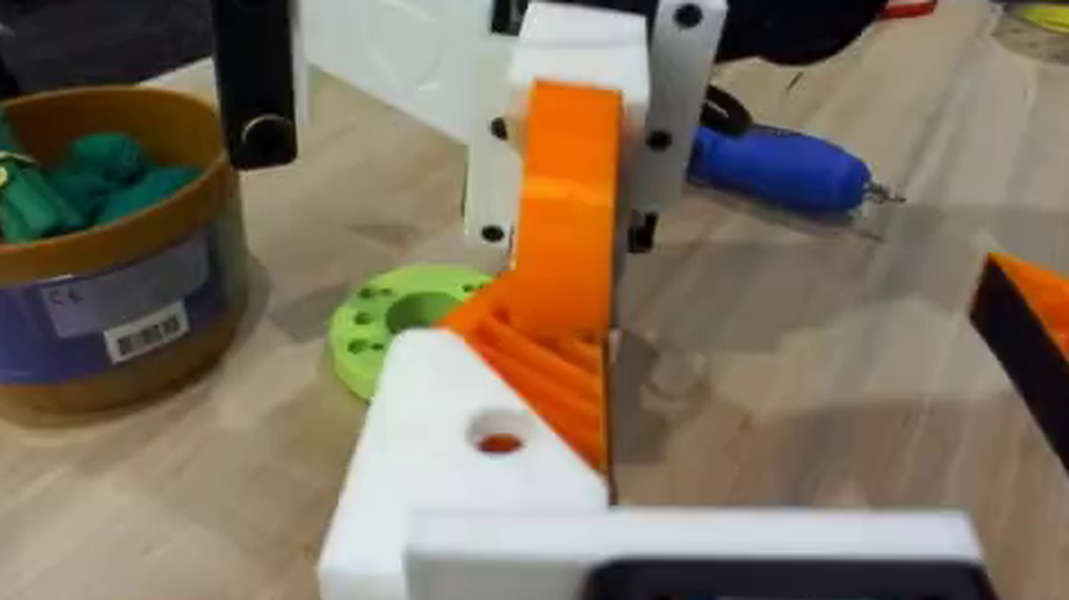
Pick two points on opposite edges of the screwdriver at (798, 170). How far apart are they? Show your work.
True size ≈ 4.7 cm
Edges: (789, 210), (806, 136)
Size in pixels = √((806 - 789)² + (210 - 136)²) = 76 px
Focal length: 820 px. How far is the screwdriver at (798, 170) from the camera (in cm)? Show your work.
Distance from the camera = focal length · true size / size in pixels = 820 · 4.7 / 76 = 50.7 cm
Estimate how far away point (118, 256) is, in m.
0.316
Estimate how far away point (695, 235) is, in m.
0.496
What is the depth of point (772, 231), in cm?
50.4
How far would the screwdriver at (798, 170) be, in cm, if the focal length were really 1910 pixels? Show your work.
Distance from the camera = focal length · true size / size in pixels = 1910 · 4.7 / 76 = 118.1 cm
